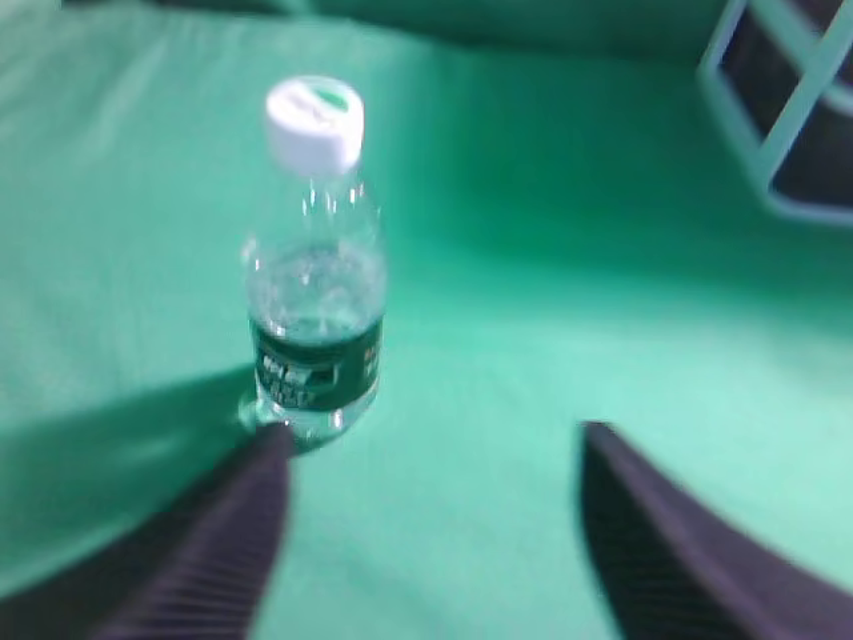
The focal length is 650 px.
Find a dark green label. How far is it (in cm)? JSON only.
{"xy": [303, 376], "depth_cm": 27.8}
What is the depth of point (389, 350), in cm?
37.7
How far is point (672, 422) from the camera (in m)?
0.36
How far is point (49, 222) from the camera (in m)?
0.42
